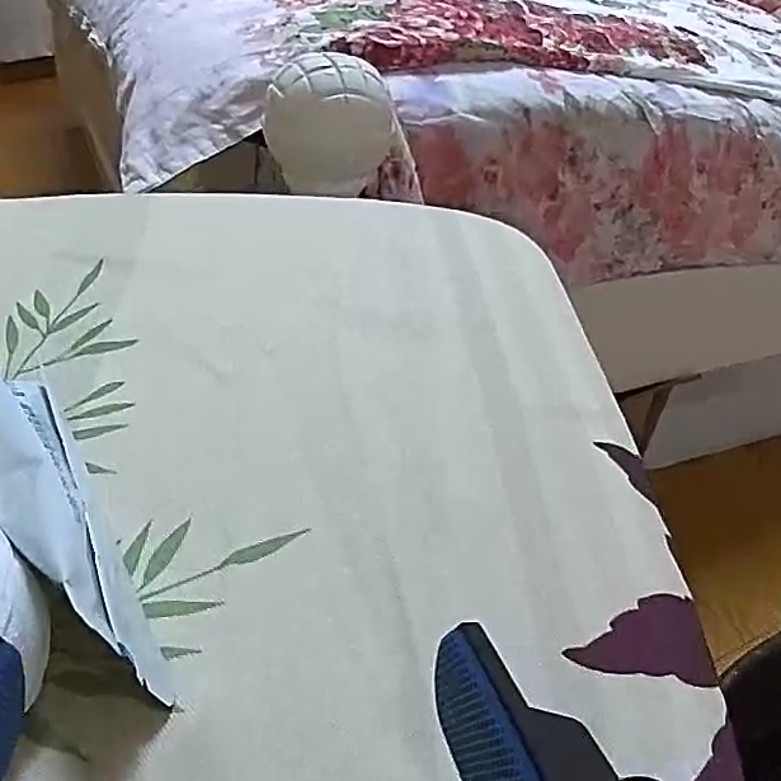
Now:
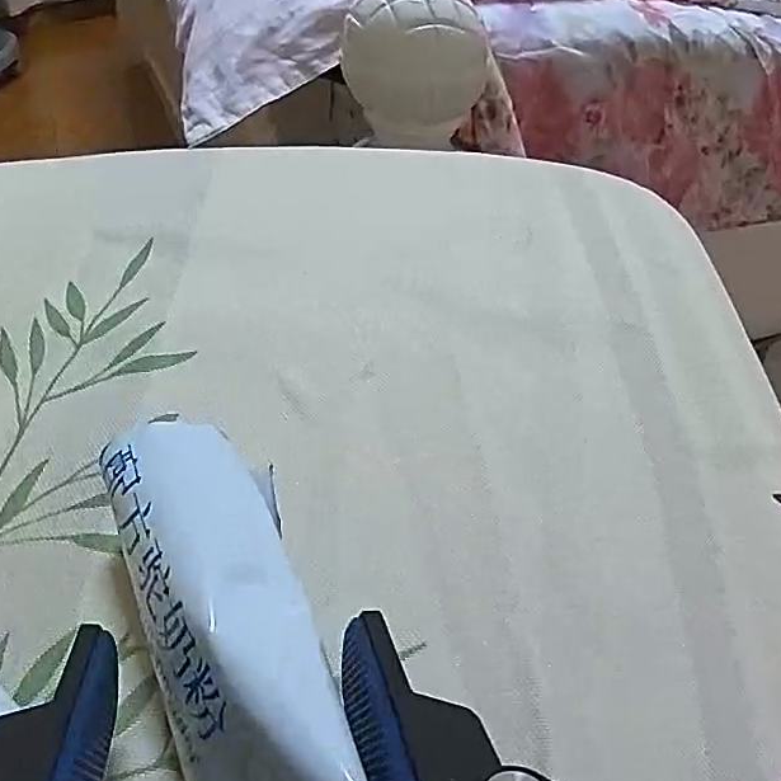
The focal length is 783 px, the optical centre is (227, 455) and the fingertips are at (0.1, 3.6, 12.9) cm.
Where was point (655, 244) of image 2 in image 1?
[509, 265]
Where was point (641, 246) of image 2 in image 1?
[497, 267]
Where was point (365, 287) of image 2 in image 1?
[268, 298]
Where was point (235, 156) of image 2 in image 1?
[169, 199]
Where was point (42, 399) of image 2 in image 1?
[17, 371]
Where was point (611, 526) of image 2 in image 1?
[453, 459]
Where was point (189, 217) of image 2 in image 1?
[133, 245]
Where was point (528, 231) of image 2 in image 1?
[403, 255]
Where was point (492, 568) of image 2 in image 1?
[358, 480]
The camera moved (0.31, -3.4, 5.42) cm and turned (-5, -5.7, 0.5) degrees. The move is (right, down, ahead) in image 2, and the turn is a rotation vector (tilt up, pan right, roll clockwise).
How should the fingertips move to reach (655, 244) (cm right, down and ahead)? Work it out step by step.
Match in image 1: (509, 265)
Lens distortion: too large to triangulate
Estimated depth ≈ 22.2 cm
Right of the camera ≈ 14.0 cm
Down from the camera ≈ -6.9 cm
From the fingertips = (right, down, depth) - fingertips = (14.0, -6.9, 22.2) - (0.1, 3.6, 12.9) = (13.9, -10.5, 9.3) cm
Between the fingers? no
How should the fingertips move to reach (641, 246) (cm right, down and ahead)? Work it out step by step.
Match in image 1: (497, 267)
Lens distortion: too large to triangulate
Estimated depth ≈ 22.0 cm
Right of the camera ≈ 13.3 cm
Down from the camera ≈ -6.7 cm
From the fingertips = (right, down, depth) - fingertips = (13.3, -6.7, 22.0) - (0.1, 3.6, 12.9) = (13.2, -10.3, 9.1) cm
Between the fingers? no
